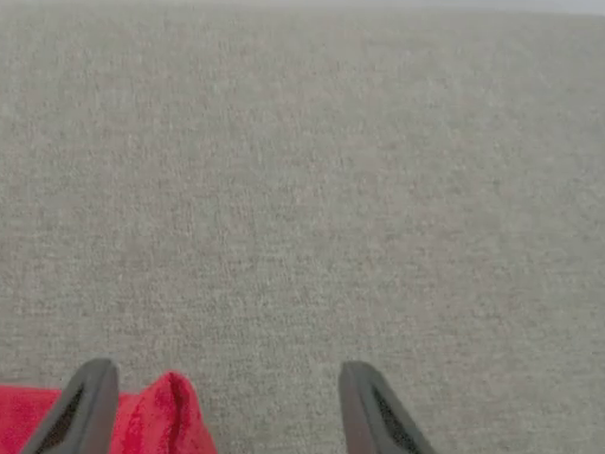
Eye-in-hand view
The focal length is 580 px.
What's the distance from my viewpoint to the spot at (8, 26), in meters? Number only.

0.273

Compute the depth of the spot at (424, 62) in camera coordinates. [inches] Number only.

12.1

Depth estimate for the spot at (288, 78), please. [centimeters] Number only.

27.6

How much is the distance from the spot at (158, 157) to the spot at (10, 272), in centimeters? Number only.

7.3

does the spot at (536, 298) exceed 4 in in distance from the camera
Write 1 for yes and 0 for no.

1

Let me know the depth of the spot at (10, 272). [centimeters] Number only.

17.8

